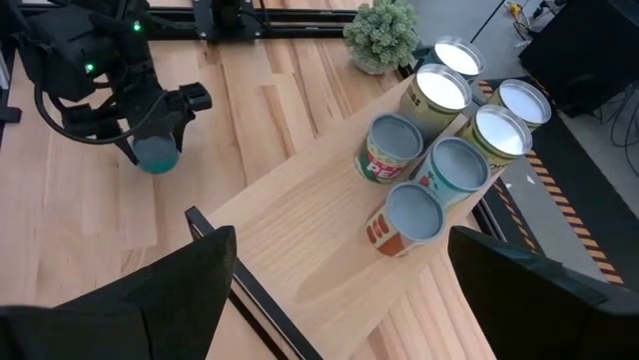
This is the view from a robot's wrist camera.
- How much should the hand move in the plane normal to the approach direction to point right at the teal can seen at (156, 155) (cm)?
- 23.9 cm left and 6.9 cm down
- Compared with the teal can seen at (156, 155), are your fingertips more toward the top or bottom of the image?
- bottom
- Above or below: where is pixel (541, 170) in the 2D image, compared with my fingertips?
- above
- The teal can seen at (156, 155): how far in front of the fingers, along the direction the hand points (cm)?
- 34.4 cm
